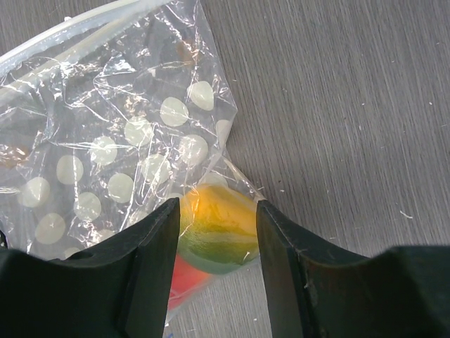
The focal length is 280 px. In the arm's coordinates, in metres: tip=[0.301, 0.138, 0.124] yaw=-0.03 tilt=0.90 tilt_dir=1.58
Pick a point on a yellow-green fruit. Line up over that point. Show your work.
Yellow-green fruit: pixel (218, 242)
Spot straight below the gripper: (225, 196)
Offset right in the picture ≈ -0.005 m
Offset up in the picture ≈ -0.031 m
Picture right, in the arm's axes = (cos(yaw), sin(yaw)) = (cos(-0.03), sin(-0.03)) = (1.000, -0.030)
Picture up, in the arm's axes = (-sin(yaw), cos(yaw)) = (0.030, 1.000)
Move = offset right × picture right + offset up × picture up = -0.005 × (1.000, -0.030) + (-0.031) × (0.030, 1.000) = (-0.006, -0.031) m
Target = tip + move = (0.301, 0.138) + (-0.006, -0.031) = (0.295, 0.107) m
Length of the move = √((-0.006)² + (-0.031)²) = 0.032 m
Lined up before the move (within 0.02 m)? 0.032 ≥ 0.02, so no
